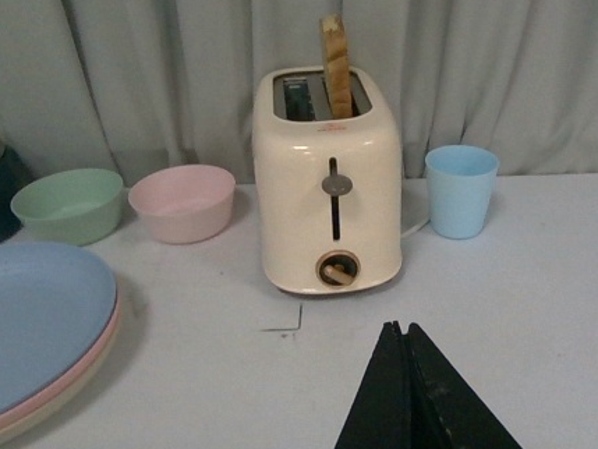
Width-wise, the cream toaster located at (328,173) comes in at 124 millimeters.
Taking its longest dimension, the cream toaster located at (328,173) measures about 190 millimeters.
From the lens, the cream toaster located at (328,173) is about 452 millimeters away.
